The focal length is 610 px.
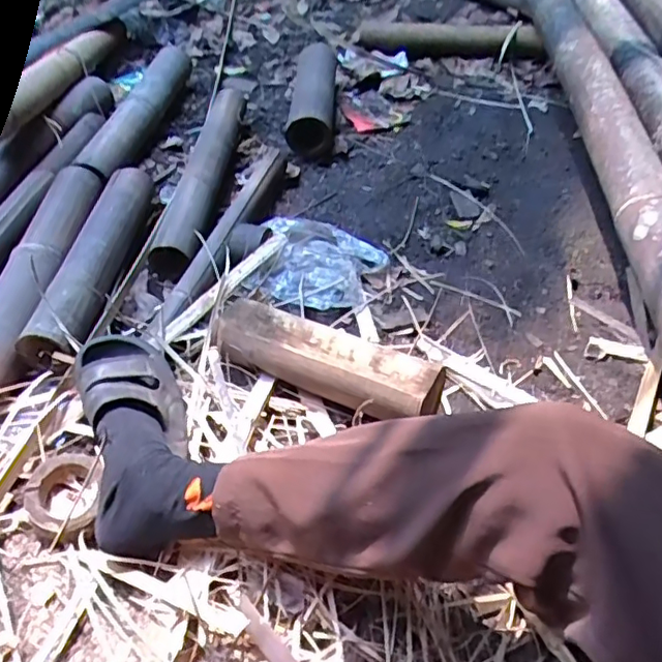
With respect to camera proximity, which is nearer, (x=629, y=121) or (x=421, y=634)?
(x=421, y=634)

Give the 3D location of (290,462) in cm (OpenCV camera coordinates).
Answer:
(-3.6, 11.5, 53.6)

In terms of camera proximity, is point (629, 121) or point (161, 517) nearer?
point (161, 517)

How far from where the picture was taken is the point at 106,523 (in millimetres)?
615

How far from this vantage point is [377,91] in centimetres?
136.2

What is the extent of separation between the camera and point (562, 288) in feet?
3.01

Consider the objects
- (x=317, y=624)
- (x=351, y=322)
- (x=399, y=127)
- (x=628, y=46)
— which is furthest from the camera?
(x=399, y=127)

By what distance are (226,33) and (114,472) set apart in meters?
1.29

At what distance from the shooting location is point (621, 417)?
0.75 metres

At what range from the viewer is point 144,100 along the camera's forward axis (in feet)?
3.82

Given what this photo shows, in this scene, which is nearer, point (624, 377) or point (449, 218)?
point (624, 377)

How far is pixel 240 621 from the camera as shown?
1.786 ft

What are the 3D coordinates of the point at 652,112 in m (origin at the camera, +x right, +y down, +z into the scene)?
(0.524, -0.357, 1.001)

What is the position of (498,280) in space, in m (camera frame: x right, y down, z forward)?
(0.247, -0.074, 0.906)

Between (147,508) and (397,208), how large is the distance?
2.190ft

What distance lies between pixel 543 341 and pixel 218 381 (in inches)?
17.34

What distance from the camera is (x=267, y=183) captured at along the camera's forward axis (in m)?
1.03

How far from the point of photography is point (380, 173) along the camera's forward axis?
1115 millimetres

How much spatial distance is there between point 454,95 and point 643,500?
113.4 cm

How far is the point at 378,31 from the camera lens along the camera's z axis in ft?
4.78

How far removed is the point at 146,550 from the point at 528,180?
825mm

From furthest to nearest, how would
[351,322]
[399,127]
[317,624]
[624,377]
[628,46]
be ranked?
[399,127]
[628,46]
[351,322]
[624,377]
[317,624]

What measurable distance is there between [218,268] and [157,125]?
1.492 feet
